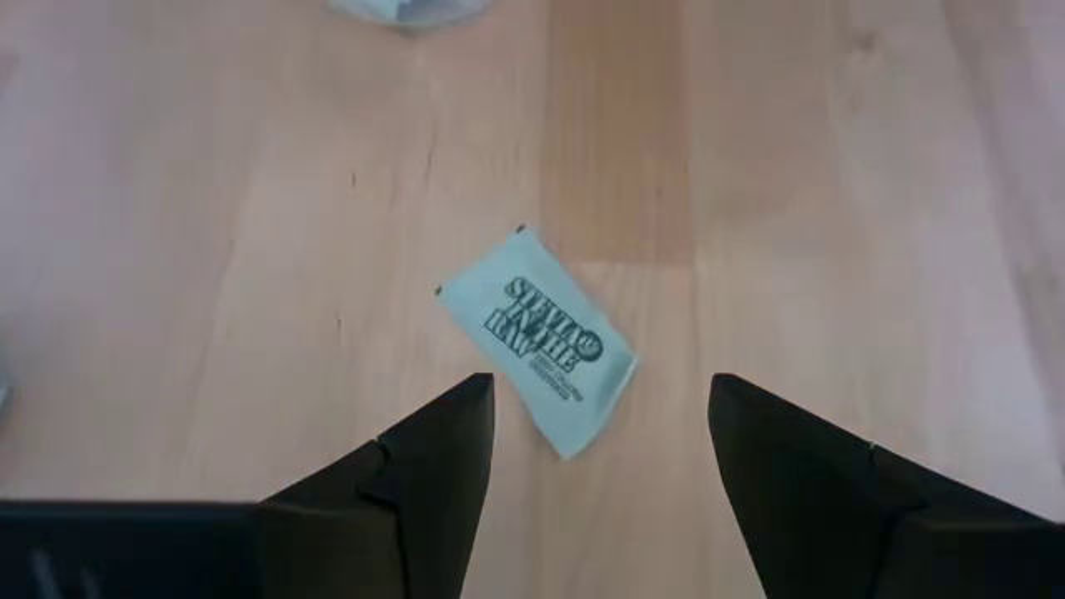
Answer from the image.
Input: i need the depth for the single Stevia packet
Output: 15.5 cm
Input: Give me the longest visible dimension of the single Stevia packet.
Output: 6.0 cm
Input: Would a 2 cm slot accommodate the single Stevia packet widthwise? True or false?
Output: false
